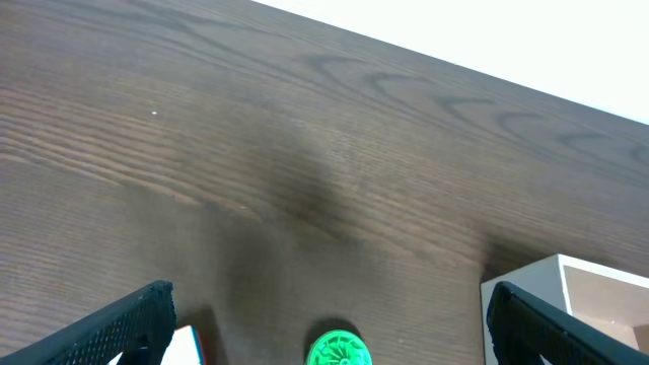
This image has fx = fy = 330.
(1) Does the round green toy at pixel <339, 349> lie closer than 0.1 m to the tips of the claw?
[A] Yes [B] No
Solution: [B]
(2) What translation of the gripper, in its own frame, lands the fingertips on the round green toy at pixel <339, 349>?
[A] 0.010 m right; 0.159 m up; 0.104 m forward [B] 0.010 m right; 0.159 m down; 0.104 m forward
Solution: [B]
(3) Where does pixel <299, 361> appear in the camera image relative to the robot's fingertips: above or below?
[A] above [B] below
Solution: [B]
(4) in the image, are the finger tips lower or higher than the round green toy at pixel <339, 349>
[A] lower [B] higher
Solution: [B]
